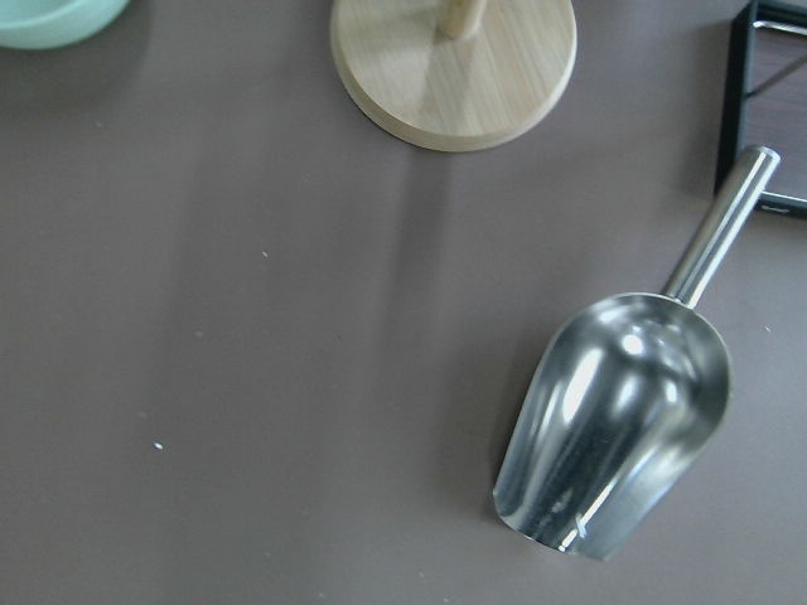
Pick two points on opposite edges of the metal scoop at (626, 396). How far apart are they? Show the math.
Physical span ≈ 23.3 cm
Edge pixels: (552, 546), (751, 149)
Span in the image = sqrt((751 - 552)^2 + (546 - 149)^2) = 444 px
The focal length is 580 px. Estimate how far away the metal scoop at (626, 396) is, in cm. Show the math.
Depth = focal length * physical span / span in the image = 580 * 23.3 / 444 = 30.4 cm
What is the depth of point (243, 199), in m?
0.338
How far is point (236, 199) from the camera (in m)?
0.337
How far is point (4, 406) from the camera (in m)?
0.313
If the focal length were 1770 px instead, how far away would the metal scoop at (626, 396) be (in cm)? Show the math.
Depth = focal length * physical span / span in the image = 1770 * 23.3 / 444 = 92.9 cm
